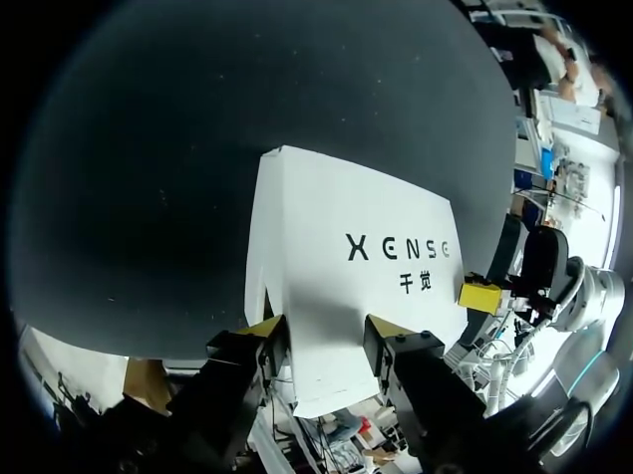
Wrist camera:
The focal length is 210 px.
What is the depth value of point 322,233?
12.0 cm.
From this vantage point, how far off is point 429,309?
15.2 cm.
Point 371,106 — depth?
17.2 cm.
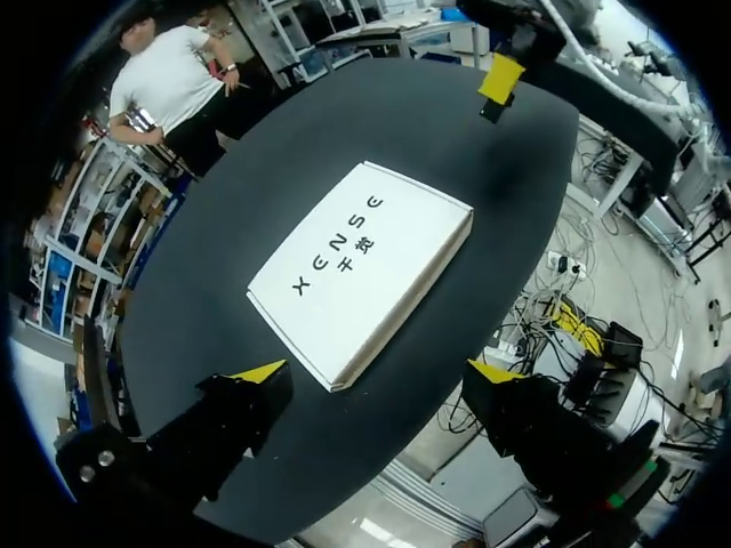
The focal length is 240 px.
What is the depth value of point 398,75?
42.4 cm.
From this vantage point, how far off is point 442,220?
20.5 cm.
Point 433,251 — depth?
19.6 cm.
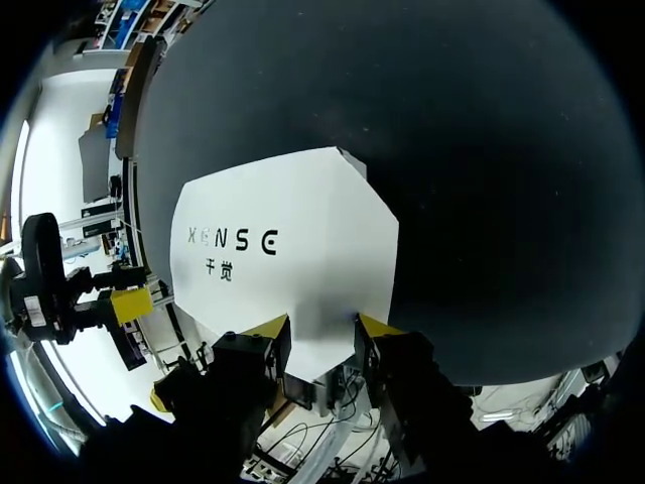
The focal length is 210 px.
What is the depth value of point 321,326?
11.4 cm.
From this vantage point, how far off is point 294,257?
12.0 cm.
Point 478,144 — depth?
10.2 cm.
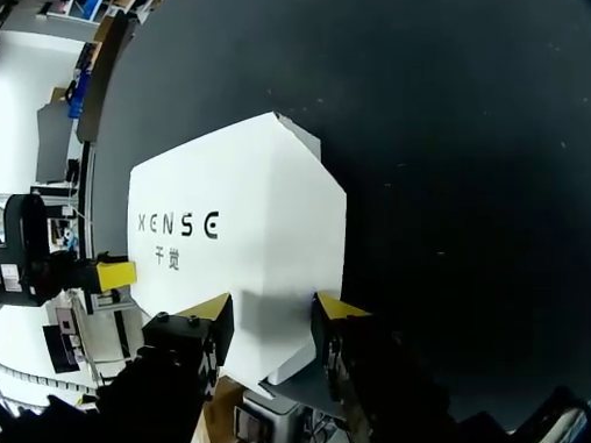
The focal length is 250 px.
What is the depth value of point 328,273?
12.0 cm.
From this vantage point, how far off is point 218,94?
19.7 cm.
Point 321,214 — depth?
11.9 cm.
